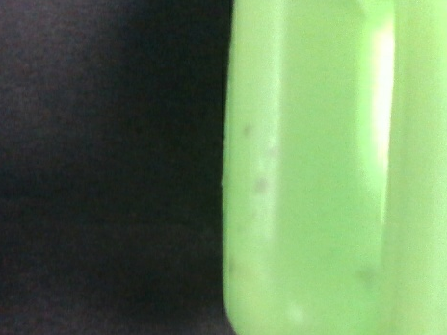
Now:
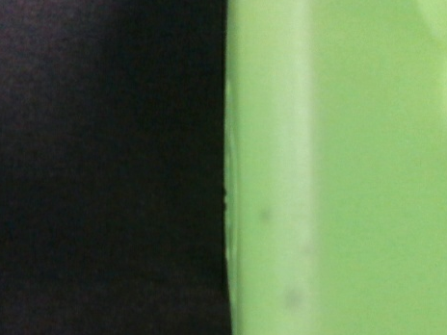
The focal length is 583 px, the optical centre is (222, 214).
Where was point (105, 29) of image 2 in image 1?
[145, 17]
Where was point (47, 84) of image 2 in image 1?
[97, 61]
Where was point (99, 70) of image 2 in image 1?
[140, 51]
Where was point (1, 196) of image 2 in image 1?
[58, 153]
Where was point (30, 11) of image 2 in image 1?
[84, 2]
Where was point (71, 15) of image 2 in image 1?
[118, 6]
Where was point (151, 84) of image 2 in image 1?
[182, 62]
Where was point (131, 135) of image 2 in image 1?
[165, 104]
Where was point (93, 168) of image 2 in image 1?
[134, 131]
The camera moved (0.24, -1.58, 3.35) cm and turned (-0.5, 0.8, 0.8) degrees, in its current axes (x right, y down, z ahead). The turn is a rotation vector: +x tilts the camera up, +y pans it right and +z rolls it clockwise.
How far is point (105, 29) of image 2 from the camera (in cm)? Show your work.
Same point in image 1: (145, 17)
Lens distortion: small
With the camera's turn undone = (145, 17) rotated by (0.5, -0.8, -0.8) degrees = (134, 12)
Parallax in x = 134 - 105 = 29 px
Pixels from centre = 134 - 222 = -88 px
Depth = (focal length × move right - pixels from centre × move ahead) / parallax = (583 × 0.24 - (-88) × 3.35) / 29 = (139.92 - (-294.8)) / 29 = 434.72 / 29 = 15.0 cm
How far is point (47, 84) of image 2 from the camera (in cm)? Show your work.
Same point in image 1: (97, 61)
Lens distortion: small
With the camera's turn undone = (97, 61) rotated by (0.5, -0.8, -0.8) degrees = (86, 57)
Parallax in x = 86 - 47 = 39 px
Pixels from centre = 86 - 222 = -136 px
Depth = (focal length × move right - pixels from centre × move ahead) / parallax = (583 × 0.24 - (-136) × 3.35) / 39 = (139.92 - (-455.6)) / 39 = 595.52 / 39 = 15.3 cm
